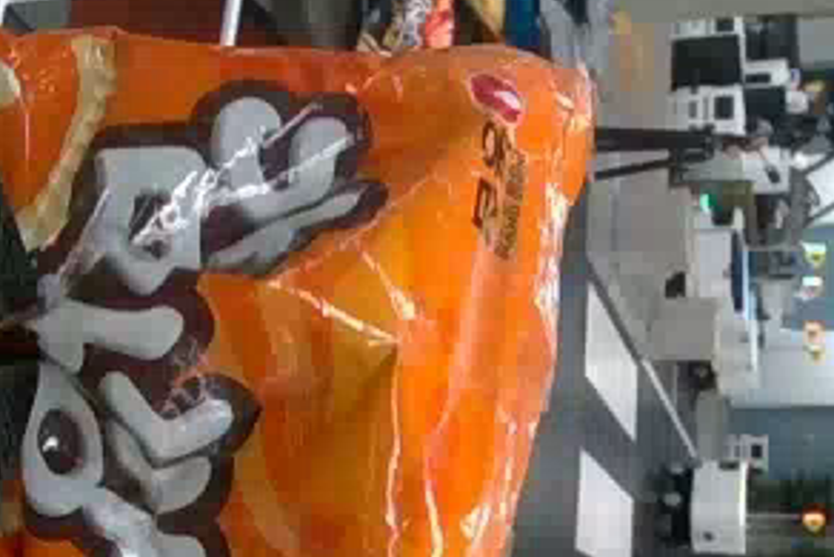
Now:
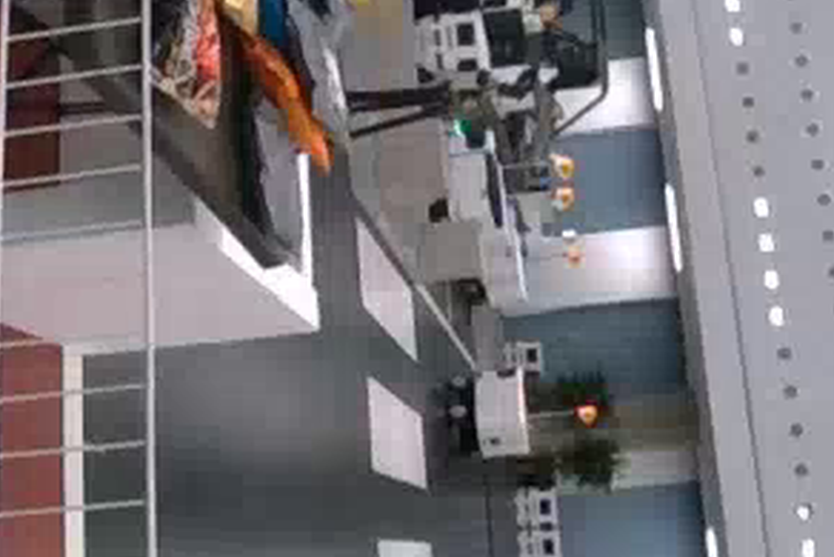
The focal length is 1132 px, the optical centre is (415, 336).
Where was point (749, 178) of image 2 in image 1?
out of view
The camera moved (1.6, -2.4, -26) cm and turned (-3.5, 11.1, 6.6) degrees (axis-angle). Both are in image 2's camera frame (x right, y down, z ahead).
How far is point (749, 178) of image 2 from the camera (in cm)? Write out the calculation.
Same point in image 1: out of view, so can't triangulate
Estimated depth ~ 48.2 cm
